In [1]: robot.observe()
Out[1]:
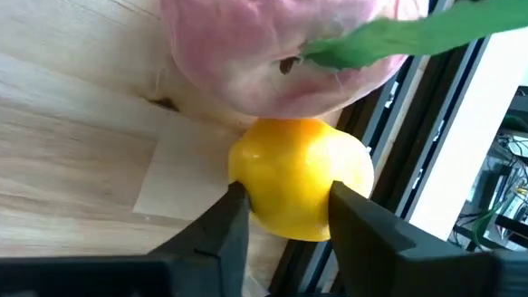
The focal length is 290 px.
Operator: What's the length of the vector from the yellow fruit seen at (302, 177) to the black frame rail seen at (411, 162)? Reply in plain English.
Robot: ~11.0 cm
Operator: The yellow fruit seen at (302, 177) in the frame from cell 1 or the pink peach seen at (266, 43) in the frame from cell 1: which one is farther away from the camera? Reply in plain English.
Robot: The yellow fruit is further.
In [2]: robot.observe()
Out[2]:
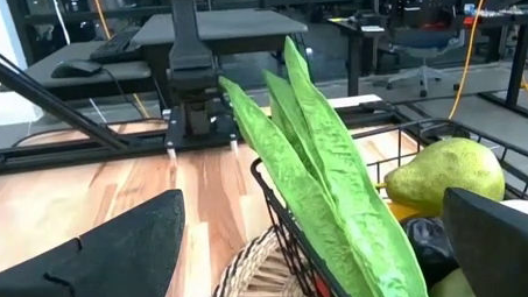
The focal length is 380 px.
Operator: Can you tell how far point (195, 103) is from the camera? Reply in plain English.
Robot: Its depth is about 64.8 cm.
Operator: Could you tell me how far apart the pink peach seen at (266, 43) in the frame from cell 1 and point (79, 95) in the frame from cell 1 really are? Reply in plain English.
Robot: 6.9 cm or so.
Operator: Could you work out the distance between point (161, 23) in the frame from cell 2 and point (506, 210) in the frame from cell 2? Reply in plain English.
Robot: Approximately 125.1 cm.
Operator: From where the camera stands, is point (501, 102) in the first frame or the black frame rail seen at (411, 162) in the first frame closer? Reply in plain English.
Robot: It's the black frame rail seen at (411, 162) in the first frame.
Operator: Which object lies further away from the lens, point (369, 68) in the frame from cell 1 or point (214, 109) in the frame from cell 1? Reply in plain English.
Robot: Looks like point (214, 109) in the frame from cell 1.
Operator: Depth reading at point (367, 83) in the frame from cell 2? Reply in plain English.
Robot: I'd estimate 354.0 cm.
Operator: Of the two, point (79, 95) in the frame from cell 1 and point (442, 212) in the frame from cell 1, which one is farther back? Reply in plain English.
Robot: I'd go with point (442, 212) in the frame from cell 1.
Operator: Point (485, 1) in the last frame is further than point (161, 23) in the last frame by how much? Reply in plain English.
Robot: 111.1 cm, approximately.
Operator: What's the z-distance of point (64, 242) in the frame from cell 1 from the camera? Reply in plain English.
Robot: Close to 10.9 cm.
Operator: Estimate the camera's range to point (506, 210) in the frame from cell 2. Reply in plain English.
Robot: Looks like 8.5 cm.
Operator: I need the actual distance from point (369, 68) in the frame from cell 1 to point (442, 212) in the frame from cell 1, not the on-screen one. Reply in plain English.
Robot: I get 21.5 cm.
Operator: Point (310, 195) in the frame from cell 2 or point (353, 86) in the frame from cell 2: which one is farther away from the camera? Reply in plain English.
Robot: Point (353, 86) in the frame from cell 2 is the more distant one.
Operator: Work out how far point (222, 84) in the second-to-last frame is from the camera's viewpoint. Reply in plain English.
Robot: I'd estimate 8.0 cm.
